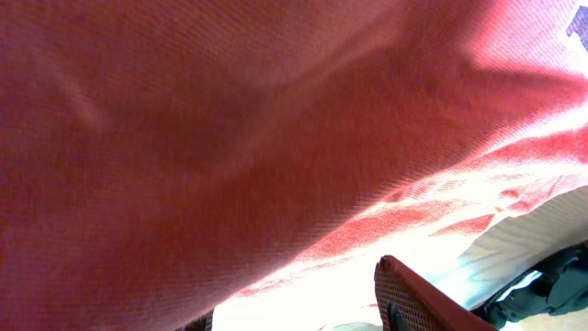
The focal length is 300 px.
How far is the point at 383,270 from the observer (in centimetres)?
8.8

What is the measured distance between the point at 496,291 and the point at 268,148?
25.15 inches

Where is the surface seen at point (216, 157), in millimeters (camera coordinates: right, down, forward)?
(-18, -2, 68)

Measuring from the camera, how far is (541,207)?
221 millimetres

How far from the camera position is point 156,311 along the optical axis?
6.0 centimetres

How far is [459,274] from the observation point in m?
0.28

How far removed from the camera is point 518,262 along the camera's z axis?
38.2cm

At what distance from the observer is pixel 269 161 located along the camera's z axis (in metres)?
0.07

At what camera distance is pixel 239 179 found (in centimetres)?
6.9

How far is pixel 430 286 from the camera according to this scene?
0.232ft

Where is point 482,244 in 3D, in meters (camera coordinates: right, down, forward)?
(0.144, 0.060, 0.229)

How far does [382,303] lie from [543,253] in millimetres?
463

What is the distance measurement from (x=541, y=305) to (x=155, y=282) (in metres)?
0.65

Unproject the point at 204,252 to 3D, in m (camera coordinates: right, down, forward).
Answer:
(-0.021, 0.019, 0.066)

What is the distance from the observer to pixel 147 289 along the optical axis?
6.0 centimetres
